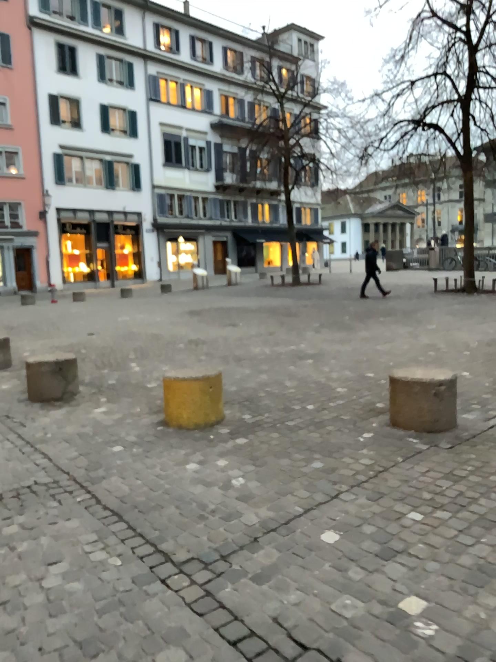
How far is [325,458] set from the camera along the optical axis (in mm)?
3662

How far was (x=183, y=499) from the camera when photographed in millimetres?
3162

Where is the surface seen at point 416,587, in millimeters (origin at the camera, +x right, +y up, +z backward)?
(682, -1061, -2229)

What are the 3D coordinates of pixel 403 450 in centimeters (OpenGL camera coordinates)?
(106, -85, -374)

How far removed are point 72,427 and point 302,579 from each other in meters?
2.90

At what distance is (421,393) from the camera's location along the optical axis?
4.03m

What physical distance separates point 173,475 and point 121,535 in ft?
2.46

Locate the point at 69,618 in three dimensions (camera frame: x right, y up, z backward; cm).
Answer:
(-68, -113, -212)

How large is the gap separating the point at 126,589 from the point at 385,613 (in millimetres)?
1049

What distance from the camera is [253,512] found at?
2959 mm

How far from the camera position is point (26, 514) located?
3045mm

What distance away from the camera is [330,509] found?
2932 mm

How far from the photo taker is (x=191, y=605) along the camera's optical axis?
2.20 meters

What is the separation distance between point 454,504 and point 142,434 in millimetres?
2381

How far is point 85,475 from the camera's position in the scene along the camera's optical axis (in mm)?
3592

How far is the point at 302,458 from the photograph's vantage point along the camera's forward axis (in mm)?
3682
